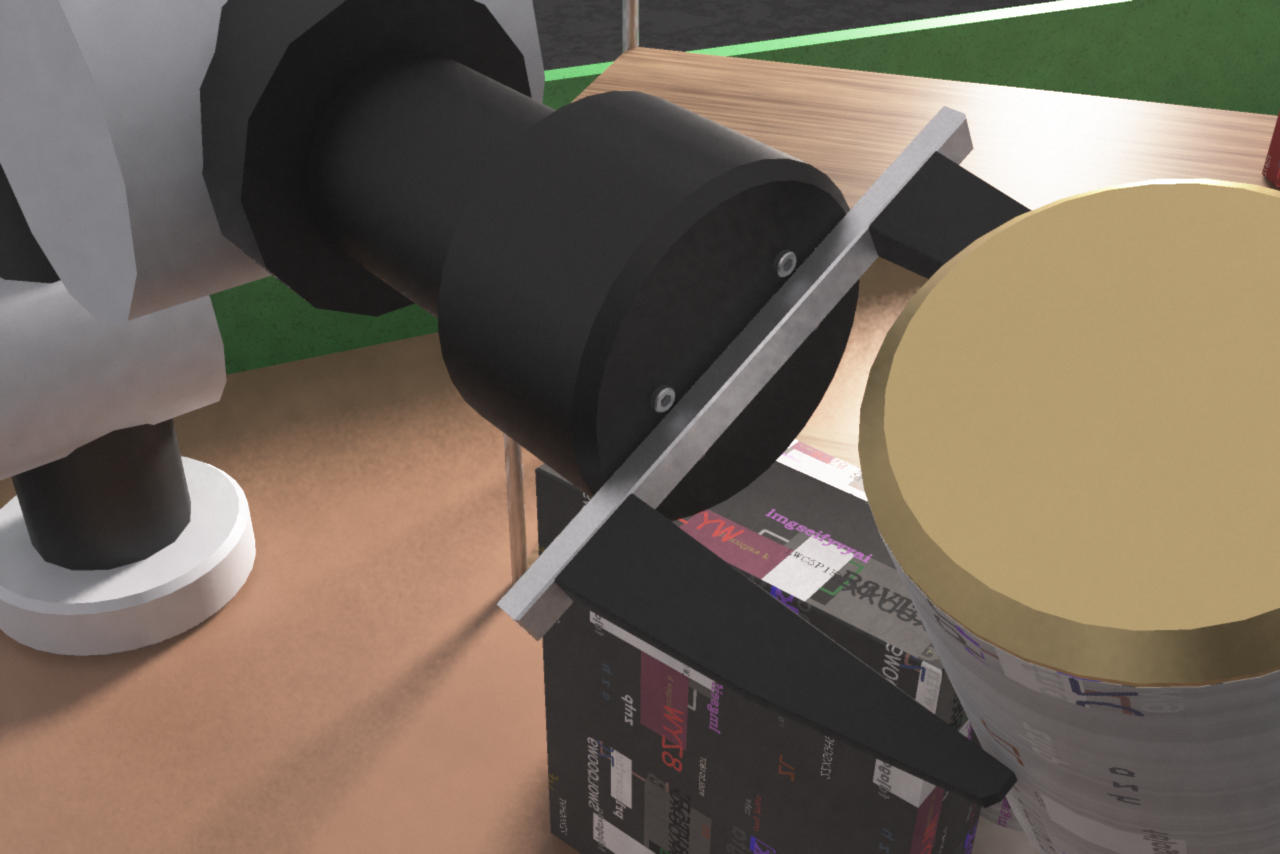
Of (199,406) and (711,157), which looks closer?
(711,157)

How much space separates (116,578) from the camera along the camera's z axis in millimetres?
678

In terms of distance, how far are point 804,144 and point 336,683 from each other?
1.143ft

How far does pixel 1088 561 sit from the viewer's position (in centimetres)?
13.9

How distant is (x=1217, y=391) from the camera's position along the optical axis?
14.4 centimetres

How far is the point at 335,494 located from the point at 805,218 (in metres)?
0.599

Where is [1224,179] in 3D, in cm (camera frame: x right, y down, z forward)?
(26.2, -11.1, 60.0)

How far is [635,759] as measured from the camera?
52.0cm

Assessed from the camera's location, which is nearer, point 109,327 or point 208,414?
point 109,327

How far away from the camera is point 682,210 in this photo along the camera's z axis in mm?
223

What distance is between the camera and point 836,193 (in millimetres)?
249

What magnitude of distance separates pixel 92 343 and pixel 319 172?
36.6 cm

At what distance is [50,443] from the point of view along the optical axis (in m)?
0.620

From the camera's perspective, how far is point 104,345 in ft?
2.021

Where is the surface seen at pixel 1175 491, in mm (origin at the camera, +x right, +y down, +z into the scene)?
(56, 7, 140)

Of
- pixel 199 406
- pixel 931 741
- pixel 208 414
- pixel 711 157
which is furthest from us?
pixel 208 414

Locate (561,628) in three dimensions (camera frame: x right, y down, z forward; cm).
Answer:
(-3.0, 7.7, 51.4)

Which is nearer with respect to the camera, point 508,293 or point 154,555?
point 508,293

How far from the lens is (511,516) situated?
0.702m

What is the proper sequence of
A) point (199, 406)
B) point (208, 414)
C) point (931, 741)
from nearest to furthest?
point (931, 741), point (199, 406), point (208, 414)

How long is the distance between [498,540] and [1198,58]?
76.6 centimetres

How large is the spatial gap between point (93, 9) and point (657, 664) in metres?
0.291

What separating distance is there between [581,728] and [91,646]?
287mm
